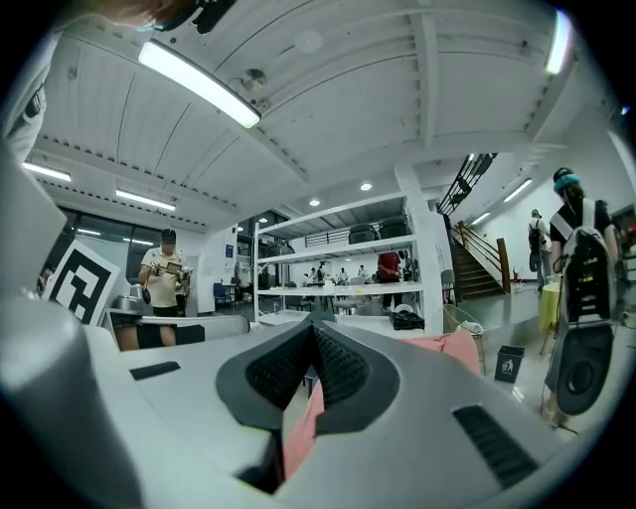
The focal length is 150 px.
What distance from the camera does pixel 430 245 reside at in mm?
1386

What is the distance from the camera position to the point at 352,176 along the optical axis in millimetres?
2096

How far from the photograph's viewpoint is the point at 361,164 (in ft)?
6.63

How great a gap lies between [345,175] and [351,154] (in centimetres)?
32.7

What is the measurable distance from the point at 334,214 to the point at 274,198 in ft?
5.49

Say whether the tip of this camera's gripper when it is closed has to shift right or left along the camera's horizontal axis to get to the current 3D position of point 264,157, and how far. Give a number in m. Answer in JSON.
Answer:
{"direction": "left", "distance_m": 0.748}

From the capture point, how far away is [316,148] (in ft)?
6.09

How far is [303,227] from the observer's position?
1.96 m

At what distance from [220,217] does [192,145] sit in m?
2.52

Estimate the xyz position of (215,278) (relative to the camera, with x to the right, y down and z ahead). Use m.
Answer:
(-3.165, 0.917, 4.104)

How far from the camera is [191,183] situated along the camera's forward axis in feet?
6.90

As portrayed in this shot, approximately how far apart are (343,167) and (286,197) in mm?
1137

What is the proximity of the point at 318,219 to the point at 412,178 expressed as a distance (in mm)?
1325

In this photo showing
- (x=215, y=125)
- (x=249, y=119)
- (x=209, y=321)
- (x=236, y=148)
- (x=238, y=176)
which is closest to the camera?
(x=209, y=321)

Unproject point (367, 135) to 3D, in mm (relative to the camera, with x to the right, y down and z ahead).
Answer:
(655, -1484, 1629)

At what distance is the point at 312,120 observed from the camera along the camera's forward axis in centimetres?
141.6

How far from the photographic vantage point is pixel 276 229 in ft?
6.40

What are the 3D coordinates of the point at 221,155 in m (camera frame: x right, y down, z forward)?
(-1.347, -1.321, 1.696)

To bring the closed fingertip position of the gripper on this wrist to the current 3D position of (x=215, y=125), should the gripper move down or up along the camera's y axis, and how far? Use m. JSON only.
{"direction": "up", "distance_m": 1.465}

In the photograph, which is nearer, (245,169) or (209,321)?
(209,321)

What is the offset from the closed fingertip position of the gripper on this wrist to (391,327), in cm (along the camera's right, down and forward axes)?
(70.7, 68.7, 113.5)

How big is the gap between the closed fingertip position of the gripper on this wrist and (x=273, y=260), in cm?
181.5

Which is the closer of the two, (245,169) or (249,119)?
(249,119)

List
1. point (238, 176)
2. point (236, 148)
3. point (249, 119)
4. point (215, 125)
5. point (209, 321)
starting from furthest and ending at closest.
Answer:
1. point (238, 176)
2. point (236, 148)
3. point (215, 125)
4. point (249, 119)
5. point (209, 321)

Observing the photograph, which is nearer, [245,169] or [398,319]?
[398,319]

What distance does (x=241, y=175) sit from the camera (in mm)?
2212

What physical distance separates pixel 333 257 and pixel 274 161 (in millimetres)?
1525
